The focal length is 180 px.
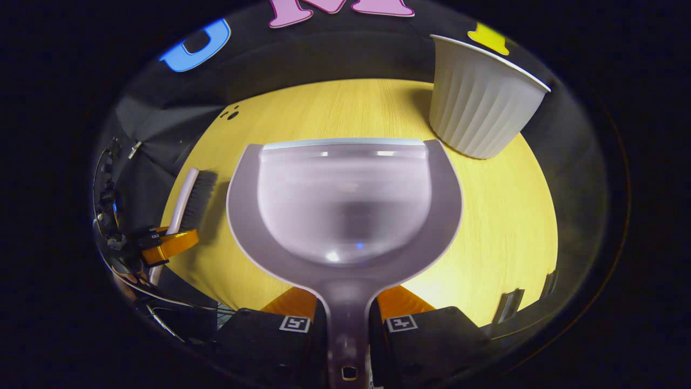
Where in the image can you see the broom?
(188, 200)

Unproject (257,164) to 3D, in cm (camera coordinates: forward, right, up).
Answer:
(16.6, -9.7, 4.2)

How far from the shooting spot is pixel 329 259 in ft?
0.474

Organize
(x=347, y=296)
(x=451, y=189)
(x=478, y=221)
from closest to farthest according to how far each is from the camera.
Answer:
(x=347, y=296) → (x=451, y=189) → (x=478, y=221)

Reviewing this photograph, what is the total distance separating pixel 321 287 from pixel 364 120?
0.351 metres

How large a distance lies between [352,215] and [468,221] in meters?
0.187

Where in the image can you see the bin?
(480,100)

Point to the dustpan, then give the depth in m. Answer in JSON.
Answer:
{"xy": [346, 210], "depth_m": 0.160}

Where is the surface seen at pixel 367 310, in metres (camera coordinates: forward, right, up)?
(0.086, 0.013, -0.079)

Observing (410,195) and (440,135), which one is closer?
(410,195)

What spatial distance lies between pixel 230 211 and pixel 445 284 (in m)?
0.269

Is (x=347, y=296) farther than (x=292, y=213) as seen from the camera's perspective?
No

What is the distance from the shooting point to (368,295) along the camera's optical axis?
0.098 meters

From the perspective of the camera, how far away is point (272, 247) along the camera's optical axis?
0.135 meters

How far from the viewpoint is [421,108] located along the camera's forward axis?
1.108 feet

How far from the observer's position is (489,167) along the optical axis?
243mm

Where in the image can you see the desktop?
[502, 215]

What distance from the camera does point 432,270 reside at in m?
0.194

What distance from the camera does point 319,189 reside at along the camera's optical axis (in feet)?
0.542

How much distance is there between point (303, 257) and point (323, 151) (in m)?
0.115

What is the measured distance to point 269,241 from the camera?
13.9 cm
